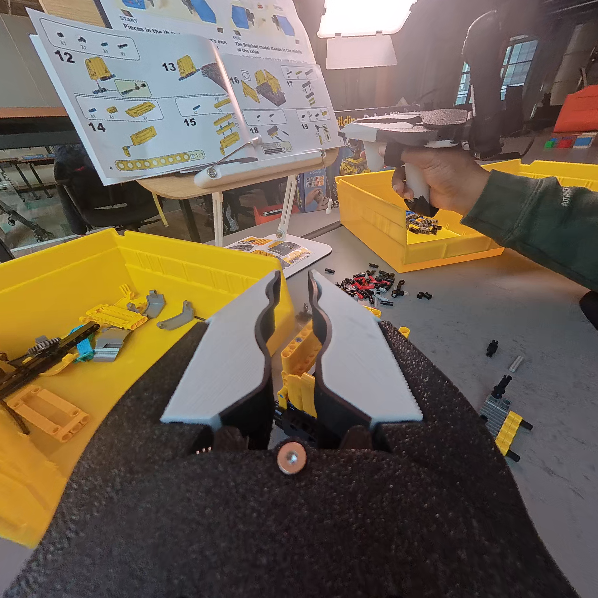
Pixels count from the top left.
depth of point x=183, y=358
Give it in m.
0.080 m
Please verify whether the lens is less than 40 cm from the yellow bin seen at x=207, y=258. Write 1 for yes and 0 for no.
1
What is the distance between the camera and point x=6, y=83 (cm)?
225.3 cm
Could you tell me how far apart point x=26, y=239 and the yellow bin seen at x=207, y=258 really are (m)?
3.944 m
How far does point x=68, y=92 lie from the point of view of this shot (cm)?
21.8 cm
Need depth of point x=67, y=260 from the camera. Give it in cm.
31.2 cm
